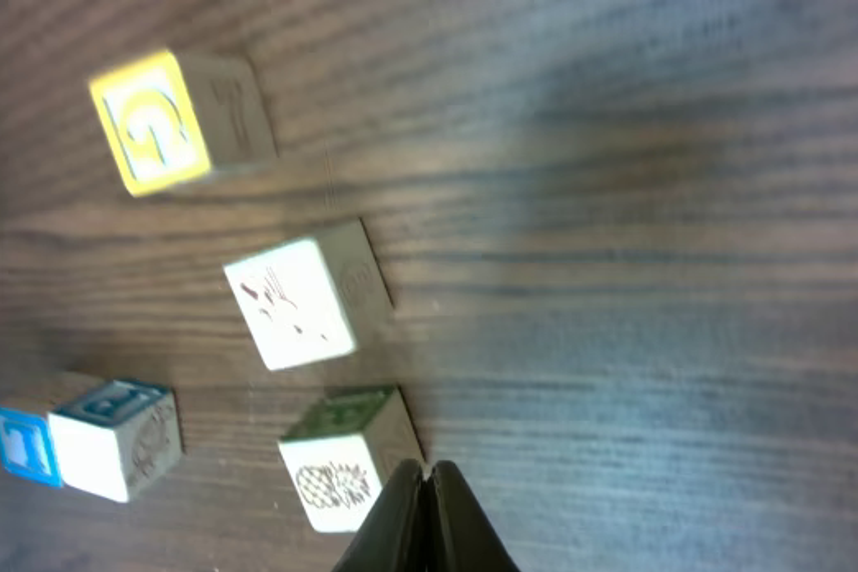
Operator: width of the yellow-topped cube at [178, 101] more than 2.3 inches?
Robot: no
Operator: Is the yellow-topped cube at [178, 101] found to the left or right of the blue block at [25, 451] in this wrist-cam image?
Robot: right
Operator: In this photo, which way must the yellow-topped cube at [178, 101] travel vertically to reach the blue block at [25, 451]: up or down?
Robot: down
